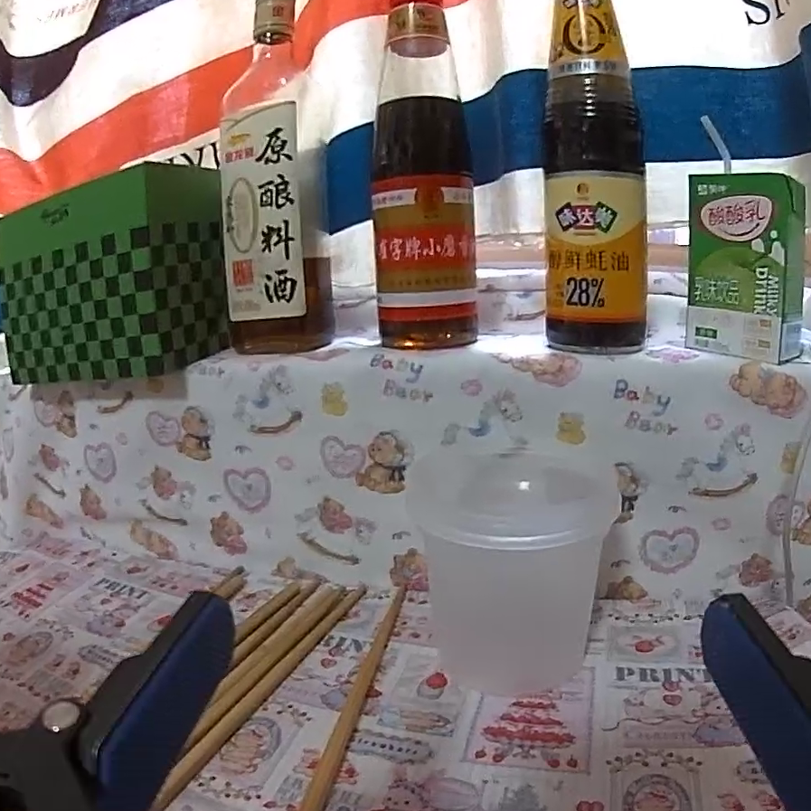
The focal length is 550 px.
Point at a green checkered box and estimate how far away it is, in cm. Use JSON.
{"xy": [113, 276], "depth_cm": 27.9}
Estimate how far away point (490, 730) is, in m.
0.222
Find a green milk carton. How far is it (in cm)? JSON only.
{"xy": [746, 219], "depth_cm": 26.4}
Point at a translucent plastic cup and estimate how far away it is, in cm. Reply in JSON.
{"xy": [515, 525], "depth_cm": 21.1}
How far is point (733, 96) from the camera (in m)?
0.274
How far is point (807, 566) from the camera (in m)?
0.293
